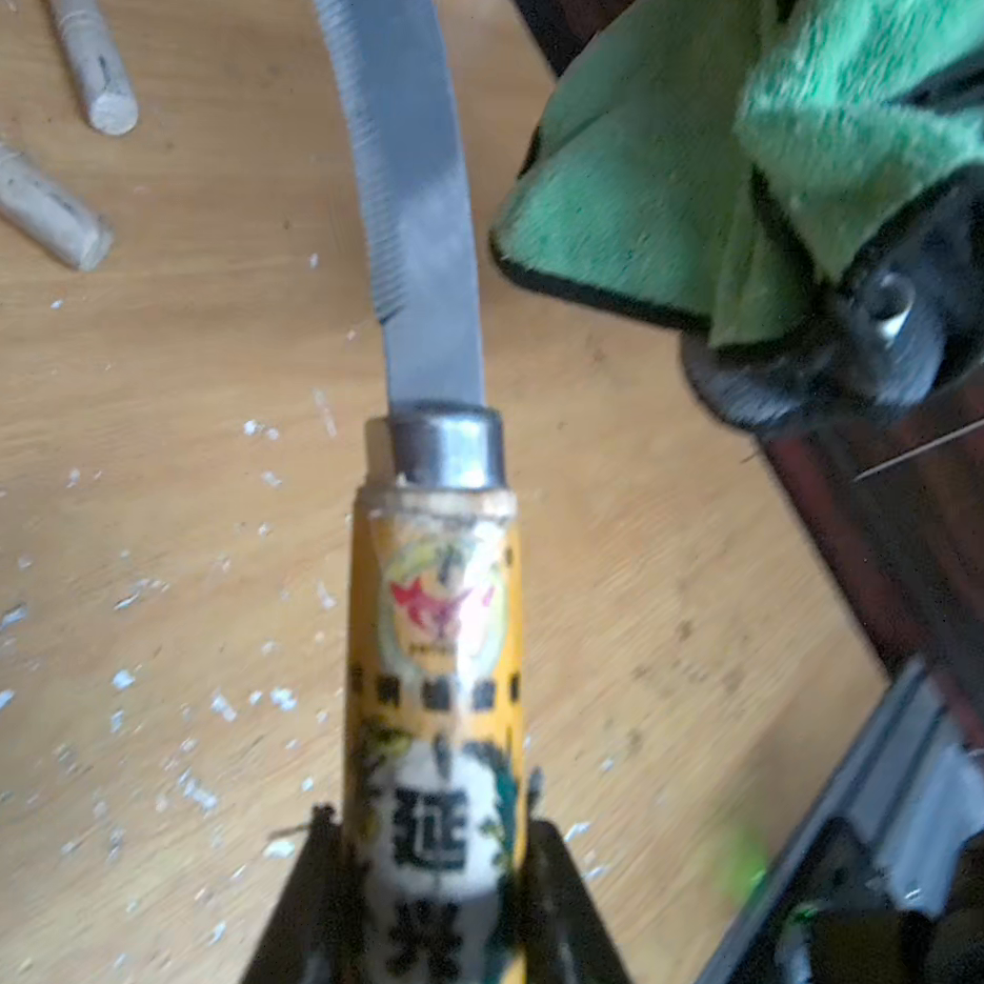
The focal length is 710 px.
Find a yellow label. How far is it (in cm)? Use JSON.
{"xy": [434, 825], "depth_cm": 6.5}
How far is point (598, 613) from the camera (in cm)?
40.3
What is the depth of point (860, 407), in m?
0.164
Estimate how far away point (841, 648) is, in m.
0.532
